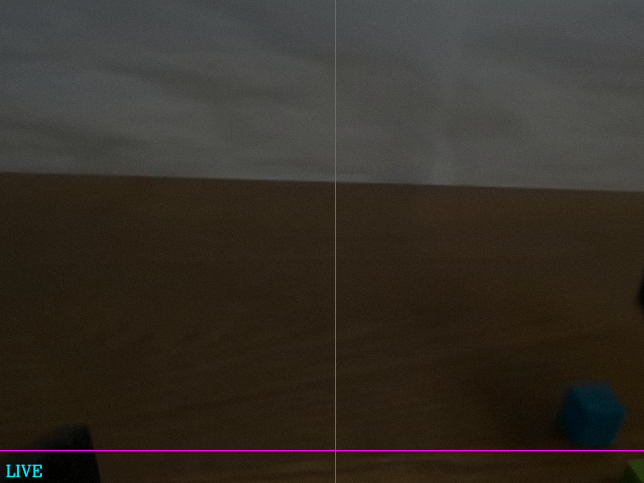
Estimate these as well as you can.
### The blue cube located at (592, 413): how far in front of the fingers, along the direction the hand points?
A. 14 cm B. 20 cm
B.

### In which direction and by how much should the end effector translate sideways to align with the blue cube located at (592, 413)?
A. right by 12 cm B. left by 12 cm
A.

